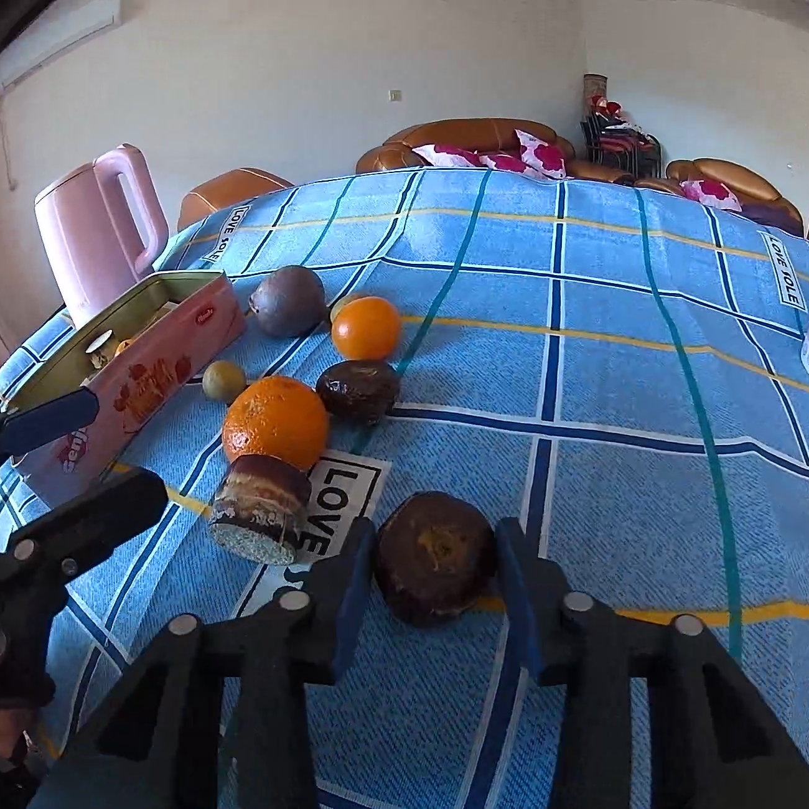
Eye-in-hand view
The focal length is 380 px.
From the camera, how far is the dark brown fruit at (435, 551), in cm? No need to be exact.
The depth is 10 centimeters.
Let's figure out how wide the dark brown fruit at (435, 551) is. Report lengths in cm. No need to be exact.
Something like 4 centimeters.
